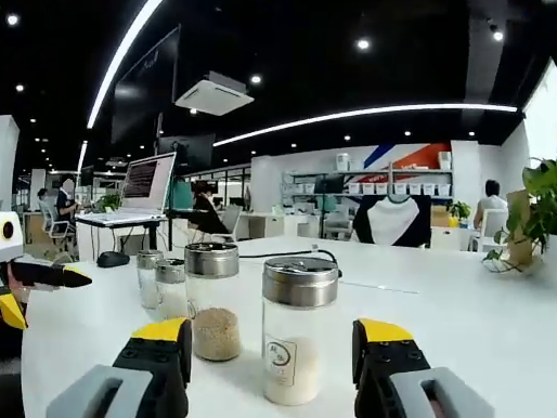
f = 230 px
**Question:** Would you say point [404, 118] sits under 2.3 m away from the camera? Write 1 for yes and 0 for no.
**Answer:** 0

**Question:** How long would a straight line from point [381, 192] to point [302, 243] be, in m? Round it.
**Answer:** 4.3

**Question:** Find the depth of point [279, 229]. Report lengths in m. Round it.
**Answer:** 3.6

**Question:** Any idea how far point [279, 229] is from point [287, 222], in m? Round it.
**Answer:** 0.2

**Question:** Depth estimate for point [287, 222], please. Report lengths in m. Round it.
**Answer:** 3.7

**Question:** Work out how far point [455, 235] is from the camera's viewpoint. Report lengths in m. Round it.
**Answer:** 1.9

